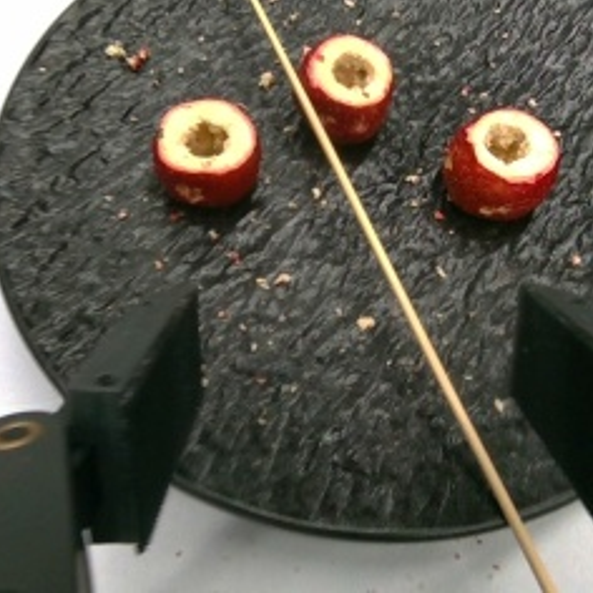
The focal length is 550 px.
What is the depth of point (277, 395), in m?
0.132
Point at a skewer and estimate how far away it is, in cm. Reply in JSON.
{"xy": [420, 335], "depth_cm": 13.9}
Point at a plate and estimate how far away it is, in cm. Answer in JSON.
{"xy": [330, 448], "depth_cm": 12.5}
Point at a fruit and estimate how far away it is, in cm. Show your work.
Position in the image: (207, 141)
Edge pixels: (154, 153), (260, 153)
Apparent size = 260 - 154 = 106 px
True size ≈ 2.8 cm
Depth = focal length × true size / apparent size = 550 × 2.8 / 106 = 14.5 cm
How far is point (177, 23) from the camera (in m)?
0.179
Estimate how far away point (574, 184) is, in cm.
16.5
